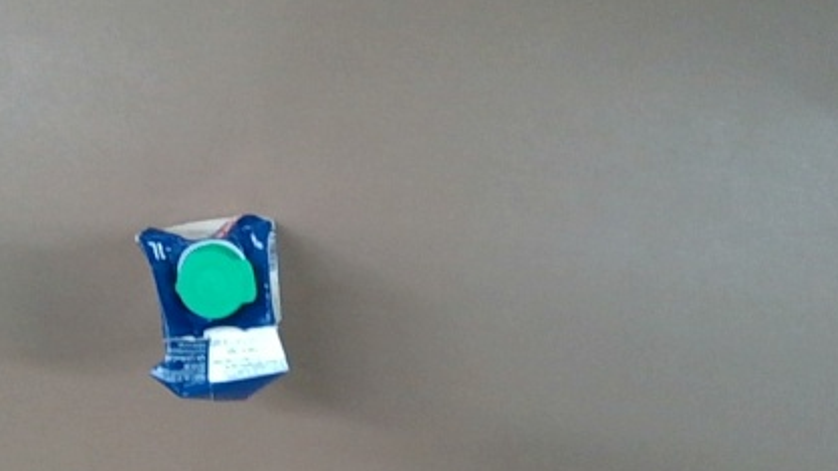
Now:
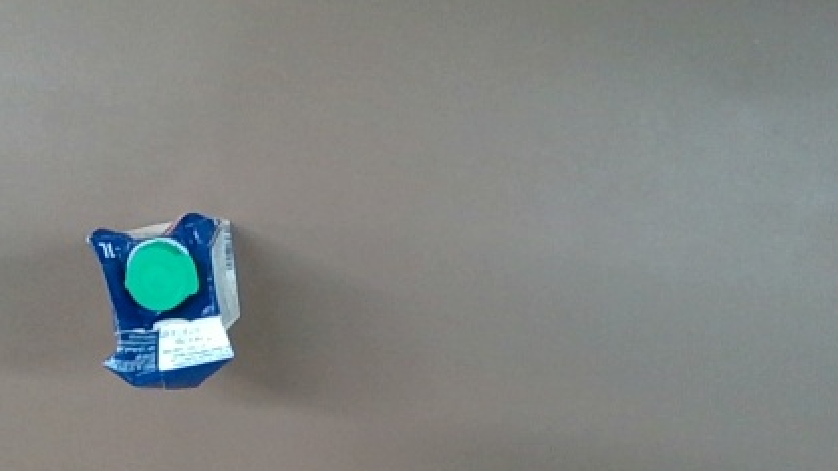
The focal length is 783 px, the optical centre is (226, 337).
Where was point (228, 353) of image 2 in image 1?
[283, 366]
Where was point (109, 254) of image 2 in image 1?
[160, 255]
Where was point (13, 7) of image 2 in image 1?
out of view
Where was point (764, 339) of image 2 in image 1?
[834, 364]
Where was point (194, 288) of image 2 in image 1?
[250, 296]
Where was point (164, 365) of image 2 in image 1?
[214, 376]
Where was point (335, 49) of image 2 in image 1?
[394, 42]
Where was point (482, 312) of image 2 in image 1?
[535, 325]
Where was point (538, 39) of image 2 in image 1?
[610, 39]
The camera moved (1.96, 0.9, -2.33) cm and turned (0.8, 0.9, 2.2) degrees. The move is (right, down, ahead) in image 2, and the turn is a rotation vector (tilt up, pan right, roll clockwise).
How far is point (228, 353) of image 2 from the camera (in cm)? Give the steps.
Match in image 1: (283, 366)
Lens distortion: small
Corrected for the turn = (283, 366) rotated by (-0.8, -0.9, -2.2) degrees = (272, 375)
Disparity in x = 272 - 228 = 44 px
Pixels from centre = 272 - 226 = 46 px
Depth = (focal length · move right - pixels from centre · move ahead) / disparity = (783 · 1.96 - 46 · (-2.33)) / 44 = (1534.68 - (-107.18)) / 44 = 1641.86 / 44 = 37.3 cm
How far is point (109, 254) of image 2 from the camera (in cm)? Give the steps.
Match in image 1: (160, 255)
Lens distortion: small
Corrected for the turn = (160, 255) rotated by (-0.8, -0.9, -2.2) degrees = (145, 269)
Disparity in x = 145 - 109 = 36 px
Pixels from centre = 145 - 226 = -81 px
Depth = (focal length · move right - pixels from centre · move ahead) / disparity = (783 · 1.96 - (-81) · (-2.33)) / 36 = (1534.68 - 188.73) / 36 = 1345.95 / 36 = 37.4 cm
